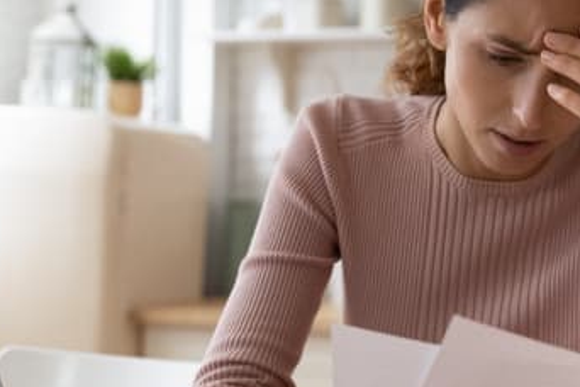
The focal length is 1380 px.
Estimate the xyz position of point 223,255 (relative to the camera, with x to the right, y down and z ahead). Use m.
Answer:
(-0.19, 0.18, 4.02)

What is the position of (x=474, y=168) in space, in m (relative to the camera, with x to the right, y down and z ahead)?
(0.22, -0.03, 1.64)

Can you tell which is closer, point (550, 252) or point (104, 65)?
point (550, 252)

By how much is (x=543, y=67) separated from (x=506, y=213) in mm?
298

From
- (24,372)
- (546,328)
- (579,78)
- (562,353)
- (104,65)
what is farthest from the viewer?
(104,65)

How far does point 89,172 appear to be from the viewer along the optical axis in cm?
340

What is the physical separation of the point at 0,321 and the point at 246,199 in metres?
0.88

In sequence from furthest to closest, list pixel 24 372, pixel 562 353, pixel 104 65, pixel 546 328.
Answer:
pixel 104 65 → pixel 24 372 → pixel 546 328 → pixel 562 353

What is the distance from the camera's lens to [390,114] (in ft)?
5.60

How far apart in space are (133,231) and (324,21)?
0.79m

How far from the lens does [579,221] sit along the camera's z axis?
1.58 metres

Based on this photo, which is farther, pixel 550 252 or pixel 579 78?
pixel 550 252

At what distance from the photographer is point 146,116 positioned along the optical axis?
4030 mm

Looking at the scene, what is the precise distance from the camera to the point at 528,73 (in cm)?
136

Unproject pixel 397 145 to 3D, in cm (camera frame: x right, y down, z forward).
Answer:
(13, -6, 167)

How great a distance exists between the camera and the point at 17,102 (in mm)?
3951

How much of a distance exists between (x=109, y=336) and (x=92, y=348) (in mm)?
55

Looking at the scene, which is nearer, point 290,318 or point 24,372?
point 290,318

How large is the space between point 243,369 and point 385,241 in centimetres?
29

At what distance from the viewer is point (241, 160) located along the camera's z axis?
407 cm

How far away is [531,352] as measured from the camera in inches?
36.2

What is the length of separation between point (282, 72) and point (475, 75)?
8.34 ft

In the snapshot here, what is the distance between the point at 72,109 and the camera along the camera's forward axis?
11.5 ft
